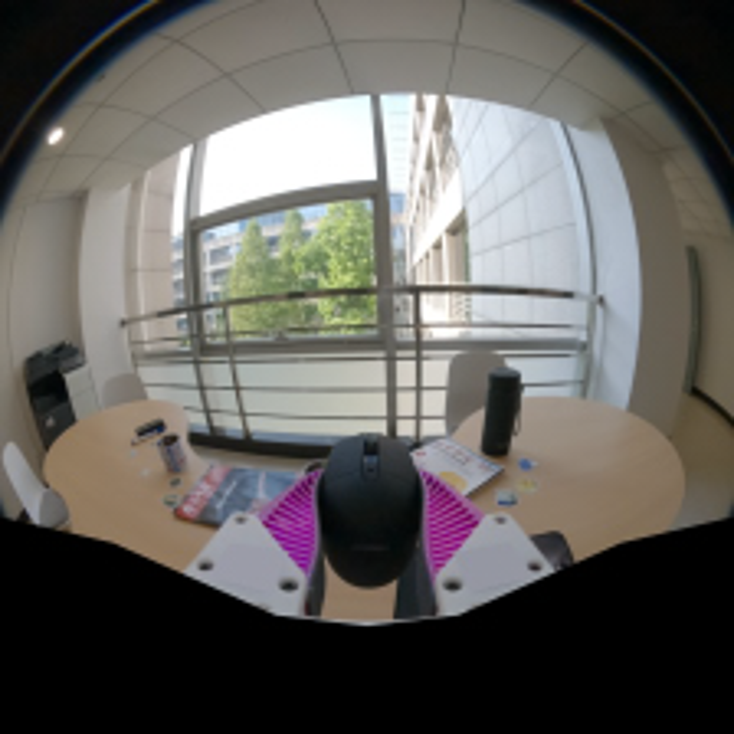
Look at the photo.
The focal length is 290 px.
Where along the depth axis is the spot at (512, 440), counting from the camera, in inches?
27.3 inches
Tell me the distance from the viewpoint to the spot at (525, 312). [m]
1.849 metres
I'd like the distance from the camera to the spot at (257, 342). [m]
1.944 metres
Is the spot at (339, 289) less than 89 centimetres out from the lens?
No
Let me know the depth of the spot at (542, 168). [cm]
178.4 centimetres
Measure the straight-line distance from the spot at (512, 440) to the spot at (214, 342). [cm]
208.5 centimetres
